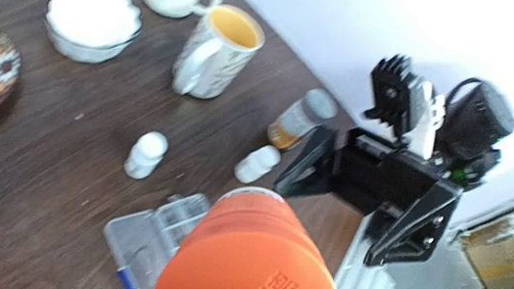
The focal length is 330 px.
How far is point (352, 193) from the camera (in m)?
0.29
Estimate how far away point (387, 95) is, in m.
0.23
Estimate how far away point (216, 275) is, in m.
0.08
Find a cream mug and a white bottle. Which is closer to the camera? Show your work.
Cream mug: pixel (228, 45), depth ~ 41.0 cm
White bottle: pixel (150, 148), depth ~ 35.2 cm
Comparison: 35.2 < 41.0
Closer to the camera: white bottle
